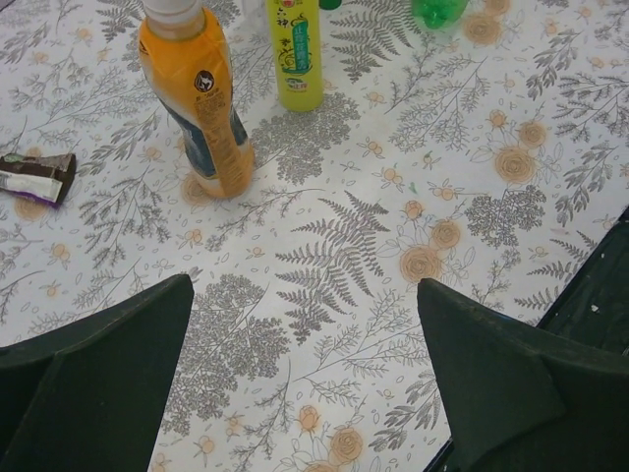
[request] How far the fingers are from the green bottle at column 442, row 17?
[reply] approx. 16.4in
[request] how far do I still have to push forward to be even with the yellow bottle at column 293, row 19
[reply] approx. 9.7in
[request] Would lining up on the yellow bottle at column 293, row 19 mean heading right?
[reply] nope
